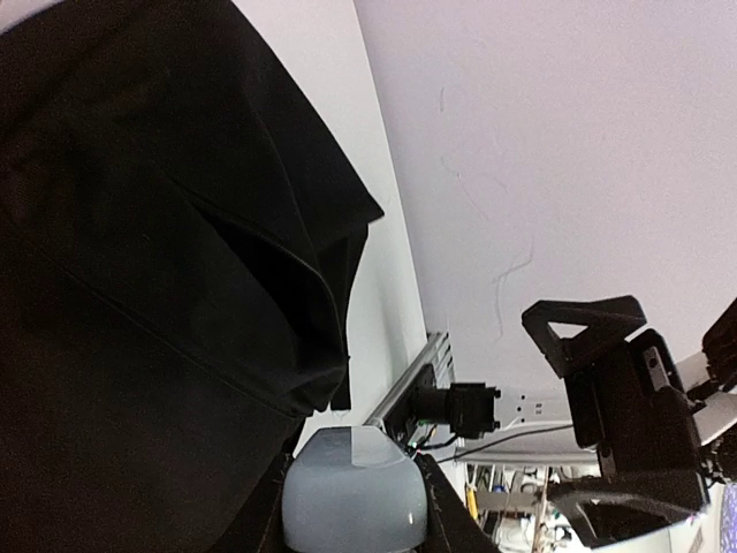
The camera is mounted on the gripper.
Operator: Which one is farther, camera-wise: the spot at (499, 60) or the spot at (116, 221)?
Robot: the spot at (499, 60)
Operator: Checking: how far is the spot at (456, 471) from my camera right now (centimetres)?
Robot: about 81.8 centimeters
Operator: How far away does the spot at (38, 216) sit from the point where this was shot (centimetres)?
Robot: about 11.0 centimeters
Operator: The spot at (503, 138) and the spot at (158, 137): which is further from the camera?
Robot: the spot at (503, 138)
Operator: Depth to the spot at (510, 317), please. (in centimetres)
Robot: about 70.1 centimeters
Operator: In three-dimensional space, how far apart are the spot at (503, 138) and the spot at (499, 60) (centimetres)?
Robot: about 14.3 centimeters
